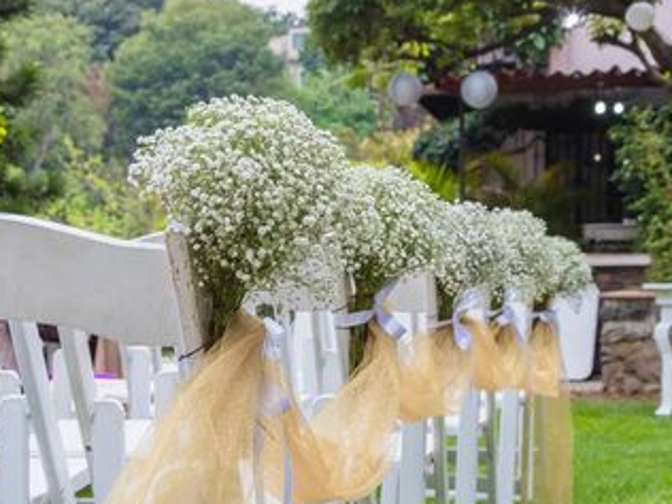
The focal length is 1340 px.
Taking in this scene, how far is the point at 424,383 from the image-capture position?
3.33 meters

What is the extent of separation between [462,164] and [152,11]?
38059mm

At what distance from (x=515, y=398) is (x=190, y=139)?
3393 millimetres

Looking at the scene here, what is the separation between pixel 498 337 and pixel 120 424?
113 inches

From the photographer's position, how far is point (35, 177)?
1003cm

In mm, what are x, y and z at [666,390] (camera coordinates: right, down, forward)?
(2347, 984, 9567)

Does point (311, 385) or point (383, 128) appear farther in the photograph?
point (383, 128)

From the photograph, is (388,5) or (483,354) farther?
(388,5)

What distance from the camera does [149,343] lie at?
1.77 metres

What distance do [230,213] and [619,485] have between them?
490cm

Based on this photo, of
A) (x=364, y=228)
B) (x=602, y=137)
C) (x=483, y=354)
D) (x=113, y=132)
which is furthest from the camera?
(x=113, y=132)

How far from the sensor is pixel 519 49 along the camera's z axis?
523 inches

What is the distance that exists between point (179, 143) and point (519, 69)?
14.0 metres

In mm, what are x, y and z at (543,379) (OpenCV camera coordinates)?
(814, 502, 5277)

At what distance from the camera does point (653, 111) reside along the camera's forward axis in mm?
13374

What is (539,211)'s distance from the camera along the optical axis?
1322cm

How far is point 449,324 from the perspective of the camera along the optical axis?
379 cm

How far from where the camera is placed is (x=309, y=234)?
1892 millimetres

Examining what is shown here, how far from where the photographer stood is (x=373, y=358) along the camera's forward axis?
9.27 ft

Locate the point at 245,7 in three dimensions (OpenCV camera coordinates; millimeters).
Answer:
(-3172, -8513, 47398)

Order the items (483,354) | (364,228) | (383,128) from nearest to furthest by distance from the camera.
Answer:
(364,228) < (483,354) < (383,128)

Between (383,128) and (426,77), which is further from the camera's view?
(383,128)

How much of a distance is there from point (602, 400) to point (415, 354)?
24.3 feet
